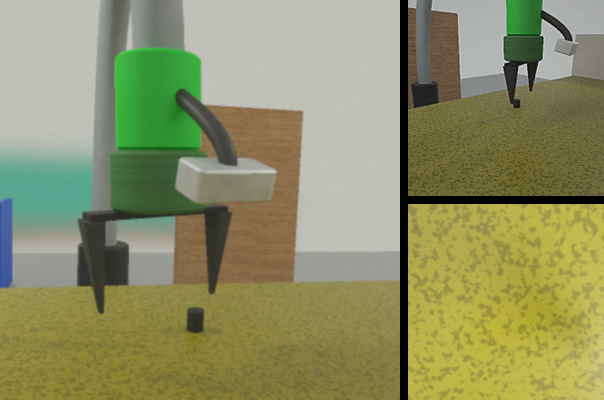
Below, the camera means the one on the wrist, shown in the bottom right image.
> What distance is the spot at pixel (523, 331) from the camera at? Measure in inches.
I'd say 6.2 inches.
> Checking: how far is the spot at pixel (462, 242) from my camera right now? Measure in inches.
Looks like 5.9 inches.
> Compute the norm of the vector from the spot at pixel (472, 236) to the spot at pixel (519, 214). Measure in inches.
About 1.1 inches.
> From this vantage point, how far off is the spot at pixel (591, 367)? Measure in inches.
Approximately 6.2 inches.
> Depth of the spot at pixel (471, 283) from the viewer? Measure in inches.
6.1 inches from the camera.
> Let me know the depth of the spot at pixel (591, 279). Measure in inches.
Around 5.8 inches.
